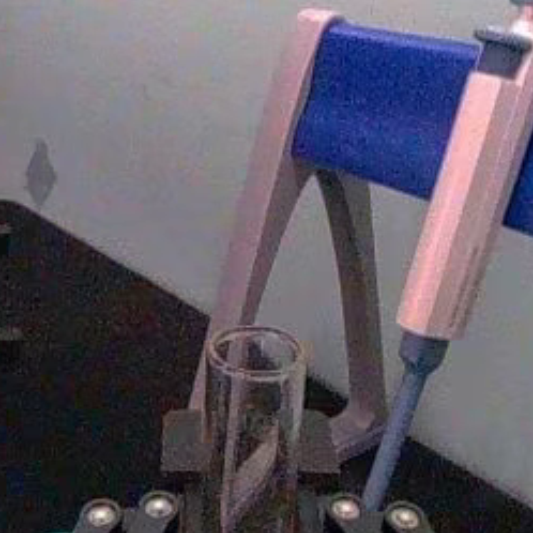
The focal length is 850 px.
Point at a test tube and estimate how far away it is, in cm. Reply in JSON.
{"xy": [247, 394], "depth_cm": 13.9}
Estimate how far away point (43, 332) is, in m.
0.666
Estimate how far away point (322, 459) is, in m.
0.147
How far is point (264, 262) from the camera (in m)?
0.427
